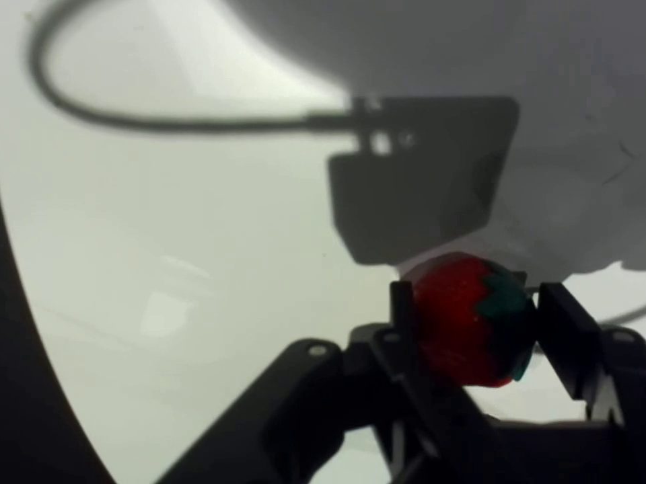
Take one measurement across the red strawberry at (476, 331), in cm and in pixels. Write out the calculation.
Physical size ≈ 4.2 cm
Edge pixels: (472, 256), (479, 386)
Size in pixels = √((479 - 472)² + (386 - 256)²) = 130 px
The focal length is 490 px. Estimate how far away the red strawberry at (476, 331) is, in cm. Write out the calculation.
Distance = focal length × physical size / size in pixels = 490 × 4.2 / 130 = 15.8 cm
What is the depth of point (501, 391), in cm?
22.2
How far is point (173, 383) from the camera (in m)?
0.226
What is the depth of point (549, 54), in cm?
14.5
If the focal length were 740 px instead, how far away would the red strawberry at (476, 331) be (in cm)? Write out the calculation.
Distance = focal length × physical size / size in pixels = 740 × 4.2 / 130 = 23.9 cm
